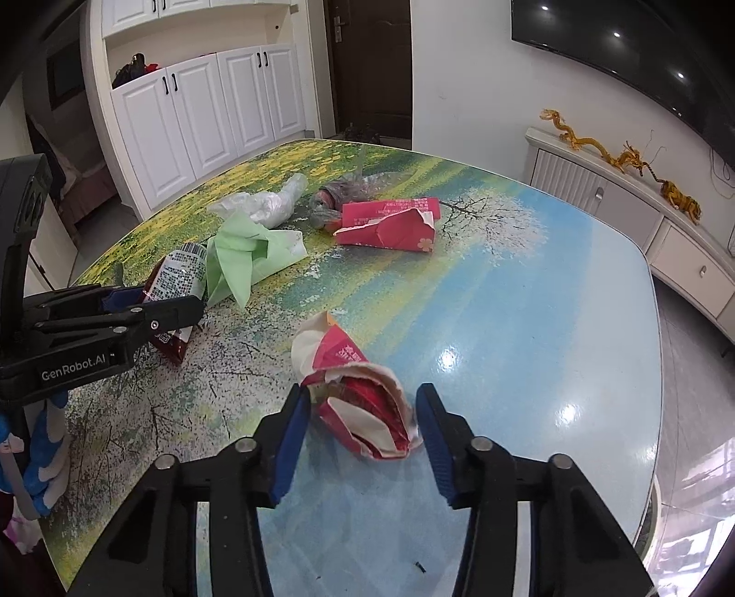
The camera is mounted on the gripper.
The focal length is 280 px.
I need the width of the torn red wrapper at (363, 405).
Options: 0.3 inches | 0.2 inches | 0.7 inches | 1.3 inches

1.3 inches

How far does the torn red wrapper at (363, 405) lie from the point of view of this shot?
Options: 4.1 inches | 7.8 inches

4.1 inches

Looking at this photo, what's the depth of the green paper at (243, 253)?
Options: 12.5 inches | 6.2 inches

6.2 inches

